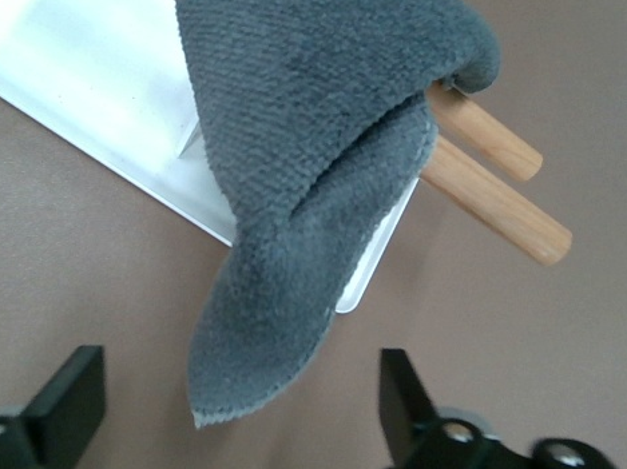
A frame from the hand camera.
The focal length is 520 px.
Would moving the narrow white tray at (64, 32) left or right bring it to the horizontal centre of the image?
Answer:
right
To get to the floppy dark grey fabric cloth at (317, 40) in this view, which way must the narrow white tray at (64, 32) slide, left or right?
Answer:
right
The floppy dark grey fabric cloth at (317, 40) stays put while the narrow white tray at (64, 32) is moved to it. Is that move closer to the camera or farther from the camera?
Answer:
closer
